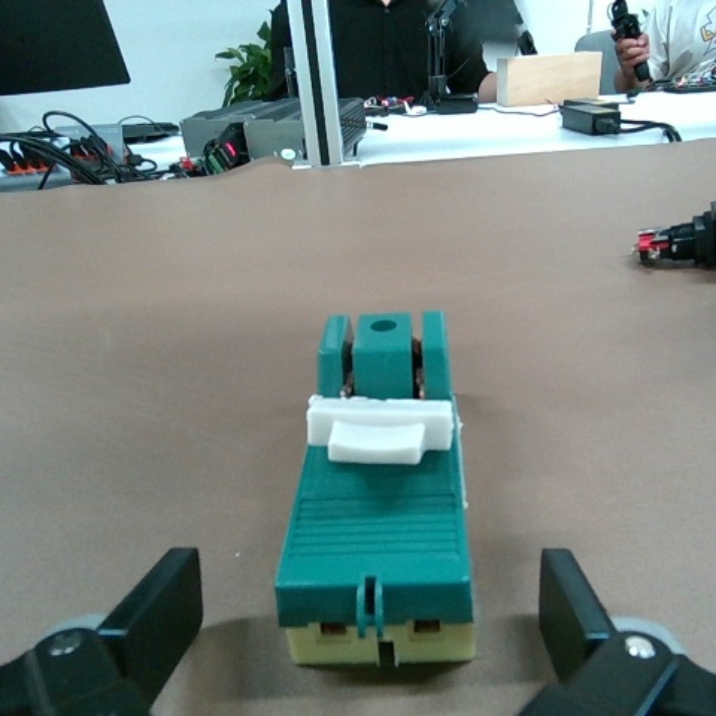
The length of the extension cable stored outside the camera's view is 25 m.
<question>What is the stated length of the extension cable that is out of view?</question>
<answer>25 m</answer>
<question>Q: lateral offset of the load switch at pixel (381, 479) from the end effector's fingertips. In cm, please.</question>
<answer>right 0.4</answer>
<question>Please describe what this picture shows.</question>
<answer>A teal and cream electrical switch with a white handle rests on a brown surface between two black gripper fingers, with people and electronic equipment at a white table in the background.</answer>
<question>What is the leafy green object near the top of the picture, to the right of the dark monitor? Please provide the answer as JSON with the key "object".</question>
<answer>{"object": "plant"}</answer>
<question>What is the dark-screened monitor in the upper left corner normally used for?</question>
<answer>It is normally used for displaying visual output from a computer.</answer>
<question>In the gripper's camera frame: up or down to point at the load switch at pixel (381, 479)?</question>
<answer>up</answer>
